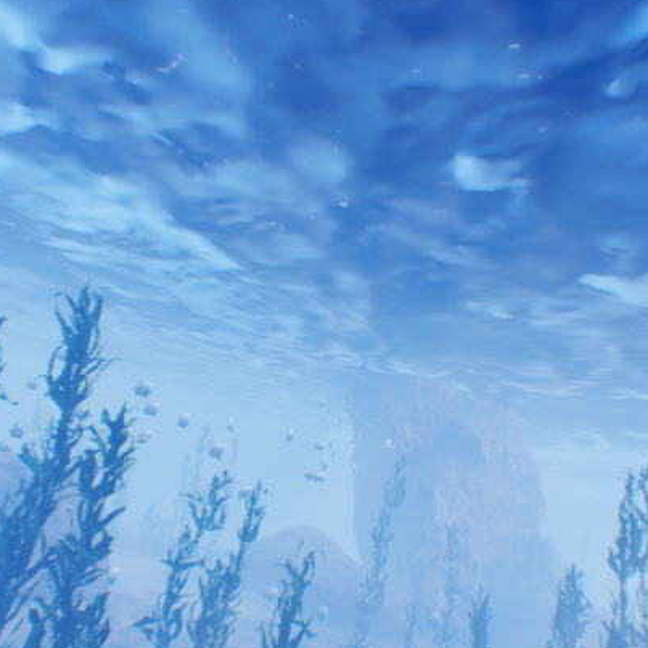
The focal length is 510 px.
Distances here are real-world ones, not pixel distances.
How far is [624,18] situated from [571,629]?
12.7m

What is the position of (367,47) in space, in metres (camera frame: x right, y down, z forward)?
(0.77, -4.47, 9.08)

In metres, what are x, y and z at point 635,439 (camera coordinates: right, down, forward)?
(19.21, 7.15, 29.39)

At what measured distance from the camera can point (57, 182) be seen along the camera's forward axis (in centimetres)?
1659

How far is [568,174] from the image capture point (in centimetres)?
1044

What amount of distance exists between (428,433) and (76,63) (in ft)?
71.0

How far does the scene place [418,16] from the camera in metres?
8.32

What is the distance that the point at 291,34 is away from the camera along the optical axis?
9289 mm

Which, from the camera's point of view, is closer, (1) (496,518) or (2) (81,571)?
(2) (81,571)

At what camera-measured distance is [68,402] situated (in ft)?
33.1

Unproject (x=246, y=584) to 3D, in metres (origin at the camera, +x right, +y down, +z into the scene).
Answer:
(-3.98, 13.66, 25.76)

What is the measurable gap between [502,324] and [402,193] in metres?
7.83

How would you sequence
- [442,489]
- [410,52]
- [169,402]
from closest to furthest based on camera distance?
[410,52] < [442,489] < [169,402]

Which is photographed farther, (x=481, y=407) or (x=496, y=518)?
(x=481, y=407)

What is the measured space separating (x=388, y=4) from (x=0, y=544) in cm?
1081

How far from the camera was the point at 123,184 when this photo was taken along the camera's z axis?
1564 cm

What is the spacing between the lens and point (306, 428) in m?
61.2

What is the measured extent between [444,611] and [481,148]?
15.5 meters

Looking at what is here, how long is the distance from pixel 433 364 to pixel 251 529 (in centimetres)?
1490

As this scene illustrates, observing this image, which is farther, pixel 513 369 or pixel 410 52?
pixel 513 369

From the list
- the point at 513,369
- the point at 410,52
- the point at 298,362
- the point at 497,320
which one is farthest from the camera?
the point at 298,362

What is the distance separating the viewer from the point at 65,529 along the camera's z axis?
19.2 metres

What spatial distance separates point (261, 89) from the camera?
10.7 m
